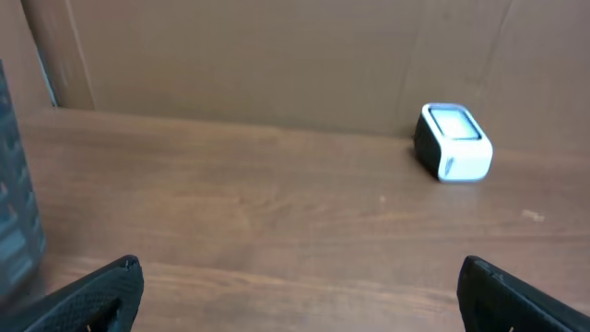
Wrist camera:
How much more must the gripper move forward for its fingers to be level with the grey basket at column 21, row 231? 0.109 m
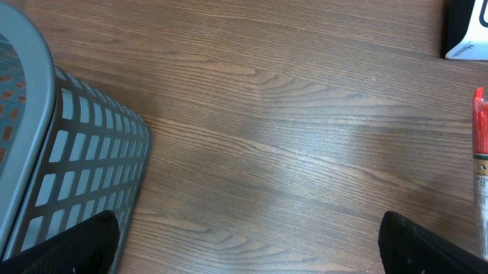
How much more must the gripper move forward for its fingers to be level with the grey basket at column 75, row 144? 0.123 m
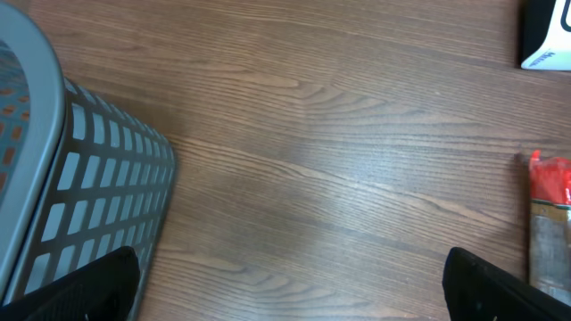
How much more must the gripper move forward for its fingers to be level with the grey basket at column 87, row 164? 0.123 m
